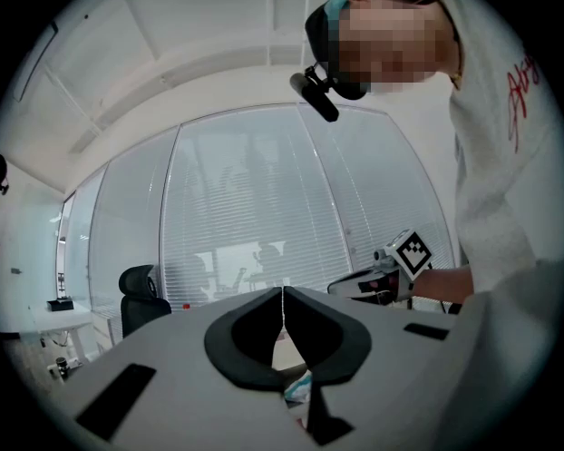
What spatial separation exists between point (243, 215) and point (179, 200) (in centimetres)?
45.0

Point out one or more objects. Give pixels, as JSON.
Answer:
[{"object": "office chair", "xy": [140, 299]}]

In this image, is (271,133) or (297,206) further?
(271,133)

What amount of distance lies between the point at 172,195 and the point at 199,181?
216 mm

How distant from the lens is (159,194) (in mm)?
749

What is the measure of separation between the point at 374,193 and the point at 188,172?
1283 millimetres

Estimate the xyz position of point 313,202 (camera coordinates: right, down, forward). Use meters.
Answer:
(0.183, -0.133, 0.780)

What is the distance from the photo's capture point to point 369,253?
0.71 meters

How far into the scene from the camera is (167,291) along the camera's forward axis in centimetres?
61.6

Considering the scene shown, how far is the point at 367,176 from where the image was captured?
842 millimetres

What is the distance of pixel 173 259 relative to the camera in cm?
66.8

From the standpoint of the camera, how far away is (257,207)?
762mm

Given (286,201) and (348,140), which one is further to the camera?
(348,140)

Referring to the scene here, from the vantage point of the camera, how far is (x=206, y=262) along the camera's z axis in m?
0.68

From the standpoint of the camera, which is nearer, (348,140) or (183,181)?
(183,181)

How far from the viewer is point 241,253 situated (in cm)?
69.9

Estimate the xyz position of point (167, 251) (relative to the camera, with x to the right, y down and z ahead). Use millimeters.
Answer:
(-690, 160, 674)

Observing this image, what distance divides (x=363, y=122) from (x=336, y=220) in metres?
1.07
